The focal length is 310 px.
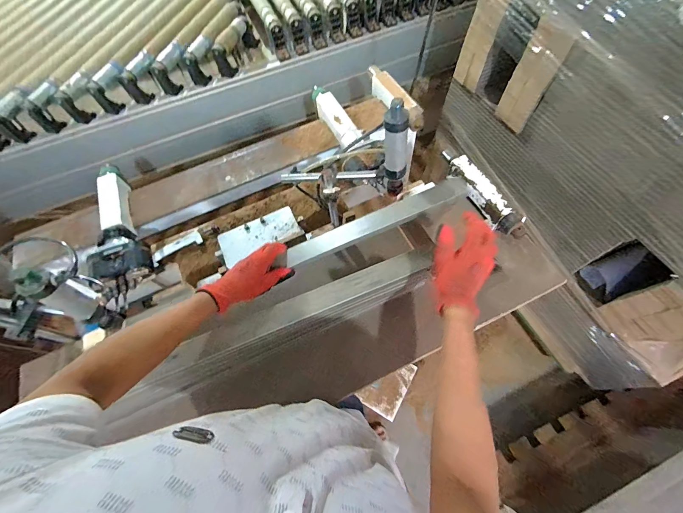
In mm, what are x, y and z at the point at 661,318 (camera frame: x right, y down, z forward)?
(900, 174, 867)

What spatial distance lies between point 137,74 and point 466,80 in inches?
46.46

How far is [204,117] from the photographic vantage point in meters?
1.299

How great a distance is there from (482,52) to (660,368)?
1.187m

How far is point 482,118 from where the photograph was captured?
1.184 m

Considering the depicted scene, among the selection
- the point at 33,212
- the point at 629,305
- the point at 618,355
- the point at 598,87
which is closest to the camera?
the point at 598,87

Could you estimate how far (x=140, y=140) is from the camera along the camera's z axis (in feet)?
4.098

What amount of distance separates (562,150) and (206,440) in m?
1.216

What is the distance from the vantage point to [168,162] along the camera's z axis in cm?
137.7

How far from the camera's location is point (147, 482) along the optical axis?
8.02 inches

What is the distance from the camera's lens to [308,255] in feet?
2.052

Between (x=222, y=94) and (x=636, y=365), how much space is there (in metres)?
1.804

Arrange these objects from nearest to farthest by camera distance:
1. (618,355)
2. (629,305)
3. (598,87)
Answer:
(598,87), (629,305), (618,355)

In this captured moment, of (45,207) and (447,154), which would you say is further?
(45,207)

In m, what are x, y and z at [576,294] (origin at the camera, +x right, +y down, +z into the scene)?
(0.869, 0.141, 1.141)

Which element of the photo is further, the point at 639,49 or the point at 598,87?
the point at 598,87

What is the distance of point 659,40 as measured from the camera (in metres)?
0.657

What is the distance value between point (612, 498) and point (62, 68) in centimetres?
221.7

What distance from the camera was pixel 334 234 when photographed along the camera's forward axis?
25.08 inches

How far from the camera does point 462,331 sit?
44.2 cm

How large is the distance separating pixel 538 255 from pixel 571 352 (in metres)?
0.797

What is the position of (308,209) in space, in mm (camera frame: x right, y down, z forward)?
(-124, -174, 1151)
